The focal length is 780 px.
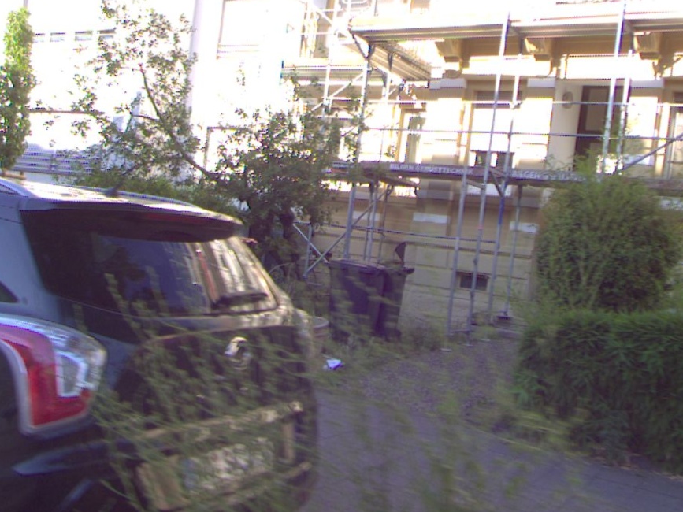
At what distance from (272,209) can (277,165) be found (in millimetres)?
910

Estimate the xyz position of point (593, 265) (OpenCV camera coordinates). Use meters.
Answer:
(2.27, 0.08, 7.00)

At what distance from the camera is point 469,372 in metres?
8.98

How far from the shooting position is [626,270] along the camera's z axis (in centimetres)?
736

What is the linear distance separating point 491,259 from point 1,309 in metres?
10.8

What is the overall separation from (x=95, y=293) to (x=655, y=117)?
10.8 meters

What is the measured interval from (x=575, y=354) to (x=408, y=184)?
28.2ft

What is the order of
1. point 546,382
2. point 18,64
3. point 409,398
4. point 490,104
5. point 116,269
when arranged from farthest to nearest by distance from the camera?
point 18,64 → point 490,104 → point 409,398 → point 546,382 → point 116,269

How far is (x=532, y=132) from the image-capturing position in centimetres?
1254

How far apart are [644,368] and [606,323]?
51cm

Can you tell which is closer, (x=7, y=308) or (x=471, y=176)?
(x=7, y=308)

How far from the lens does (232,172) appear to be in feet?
33.8

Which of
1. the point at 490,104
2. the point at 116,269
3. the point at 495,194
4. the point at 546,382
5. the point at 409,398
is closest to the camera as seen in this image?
the point at 116,269

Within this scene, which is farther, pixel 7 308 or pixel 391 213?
pixel 391 213

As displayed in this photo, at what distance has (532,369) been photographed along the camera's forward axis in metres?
6.39

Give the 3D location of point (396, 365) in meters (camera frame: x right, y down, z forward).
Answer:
(0.64, 1.23, 9.00)

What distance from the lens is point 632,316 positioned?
302 inches

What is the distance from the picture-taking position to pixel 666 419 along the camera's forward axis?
588 centimetres

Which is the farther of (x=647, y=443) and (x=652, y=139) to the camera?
(x=652, y=139)

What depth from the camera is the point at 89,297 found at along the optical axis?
8.26 ft

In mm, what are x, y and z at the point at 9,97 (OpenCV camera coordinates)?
(-6480, -2976, 15138)

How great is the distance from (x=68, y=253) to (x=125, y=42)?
6.98 m

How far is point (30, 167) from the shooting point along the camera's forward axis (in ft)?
64.0
